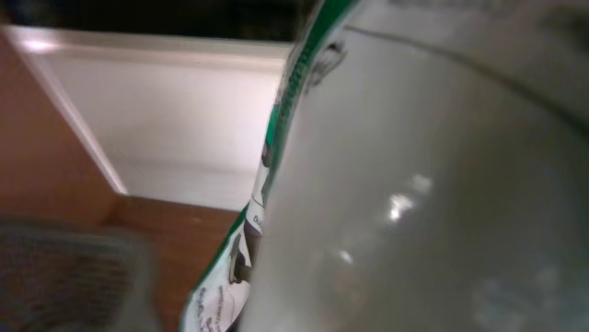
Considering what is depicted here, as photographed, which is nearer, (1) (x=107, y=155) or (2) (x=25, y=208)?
(2) (x=25, y=208)

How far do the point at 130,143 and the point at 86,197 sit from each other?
0.536 feet

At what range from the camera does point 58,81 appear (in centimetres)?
57.8

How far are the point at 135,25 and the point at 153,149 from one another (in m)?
0.249

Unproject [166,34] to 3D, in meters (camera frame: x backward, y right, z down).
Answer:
(-0.555, -0.242, -0.247)

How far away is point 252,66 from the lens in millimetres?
497

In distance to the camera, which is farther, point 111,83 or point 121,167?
point 121,167

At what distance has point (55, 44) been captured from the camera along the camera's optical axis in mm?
535

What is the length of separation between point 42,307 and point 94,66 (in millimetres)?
412

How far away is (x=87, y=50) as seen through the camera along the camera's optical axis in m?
0.530

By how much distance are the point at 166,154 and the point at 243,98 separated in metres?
0.247

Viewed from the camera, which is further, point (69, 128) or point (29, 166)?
point (69, 128)

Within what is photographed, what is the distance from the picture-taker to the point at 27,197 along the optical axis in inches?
21.60

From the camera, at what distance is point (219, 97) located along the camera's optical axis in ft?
1.771

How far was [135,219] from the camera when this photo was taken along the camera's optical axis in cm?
70.9

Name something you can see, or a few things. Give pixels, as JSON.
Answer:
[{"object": "green-edged label", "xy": [293, 92]}]

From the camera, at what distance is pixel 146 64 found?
0.523m

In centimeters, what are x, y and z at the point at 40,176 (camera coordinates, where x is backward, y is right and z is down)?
(-56.9, -49.0, 1.9)
